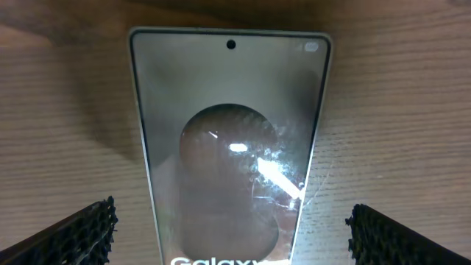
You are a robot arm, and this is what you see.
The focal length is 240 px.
Work out how much the end effector should move sideways and vertically to point at the phone @ (229, 83). (in meters) Answer: 0.002 left / 0.048 up
